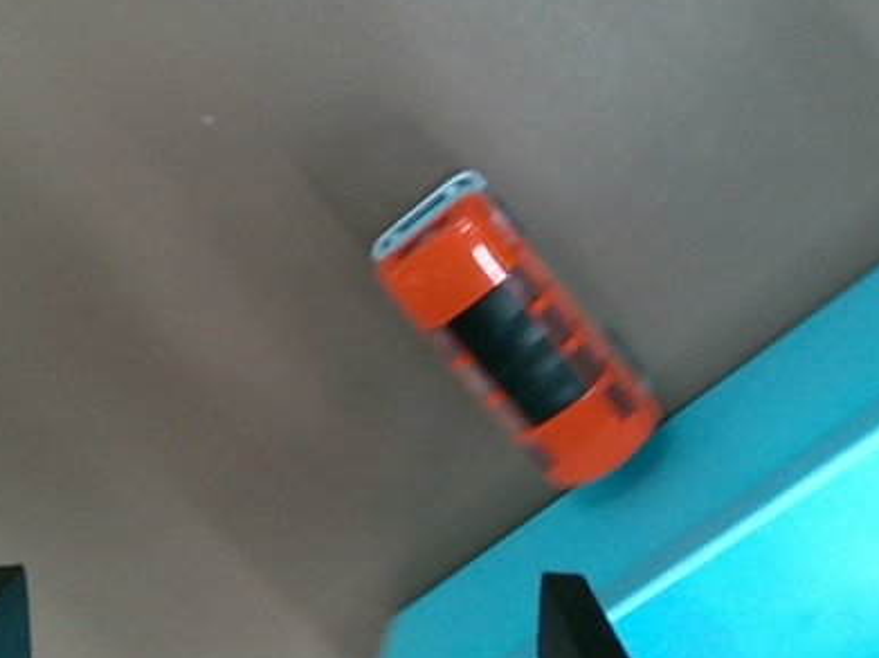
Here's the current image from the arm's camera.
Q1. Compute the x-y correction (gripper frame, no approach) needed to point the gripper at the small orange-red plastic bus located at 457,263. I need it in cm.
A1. 4.8 cm right / 4.9 cm up

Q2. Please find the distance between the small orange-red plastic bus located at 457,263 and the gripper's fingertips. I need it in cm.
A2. 15.2 cm

